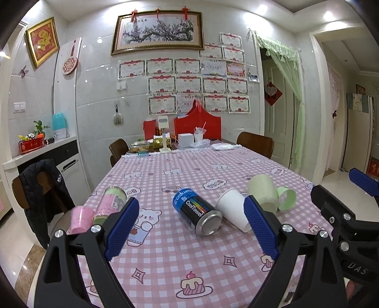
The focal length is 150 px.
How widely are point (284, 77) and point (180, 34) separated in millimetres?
1434

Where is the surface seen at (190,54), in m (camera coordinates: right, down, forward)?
(-0.001, -1.059, 1.217)

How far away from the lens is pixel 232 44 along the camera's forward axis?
1.244 m

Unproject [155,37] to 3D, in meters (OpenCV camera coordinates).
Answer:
(-0.355, -1.238, 1.075)

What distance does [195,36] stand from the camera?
45.06 inches

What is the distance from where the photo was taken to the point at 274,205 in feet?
0.898

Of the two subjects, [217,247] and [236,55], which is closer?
[217,247]

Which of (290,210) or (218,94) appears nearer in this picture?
(290,210)

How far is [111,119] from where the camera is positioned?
4.129 ft

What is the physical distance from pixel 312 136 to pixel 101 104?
2779 millimetres

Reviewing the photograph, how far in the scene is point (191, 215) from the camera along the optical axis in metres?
0.269

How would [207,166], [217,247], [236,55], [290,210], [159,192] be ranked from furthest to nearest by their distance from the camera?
1. [236,55]
2. [207,166]
3. [159,192]
4. [290,210]
5. [217,247]

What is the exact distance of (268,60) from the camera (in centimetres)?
183.8

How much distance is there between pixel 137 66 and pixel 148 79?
0.187 meters

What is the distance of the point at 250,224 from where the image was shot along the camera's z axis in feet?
0.314

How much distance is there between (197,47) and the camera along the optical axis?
3.895 ft

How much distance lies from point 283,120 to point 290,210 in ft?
7.307
